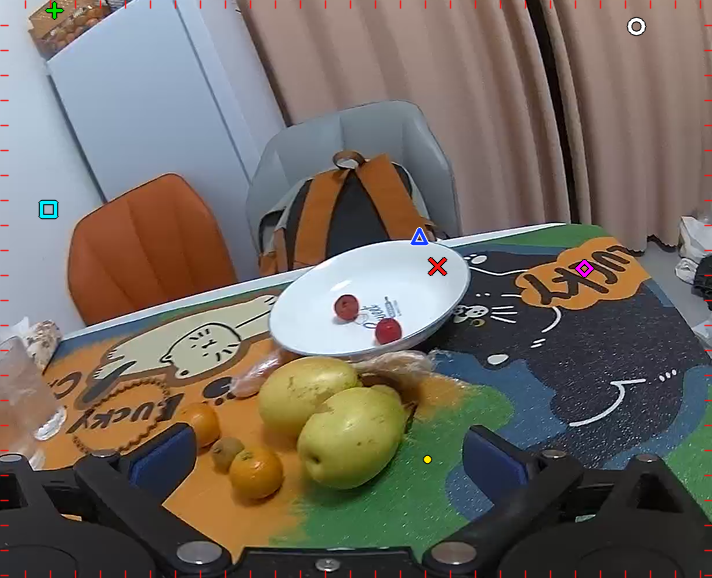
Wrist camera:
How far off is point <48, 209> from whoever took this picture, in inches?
39.2 inches.

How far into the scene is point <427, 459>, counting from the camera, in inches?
11.1 inches.

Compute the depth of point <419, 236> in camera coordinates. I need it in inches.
30.6 inches.

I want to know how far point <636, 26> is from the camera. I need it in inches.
45.0 inches.

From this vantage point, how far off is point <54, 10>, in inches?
34.6 inches.

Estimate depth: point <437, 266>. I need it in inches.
18.0 inches.

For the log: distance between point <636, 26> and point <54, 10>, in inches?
78.1 inches.

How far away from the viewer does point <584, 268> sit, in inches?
16.7 inches.

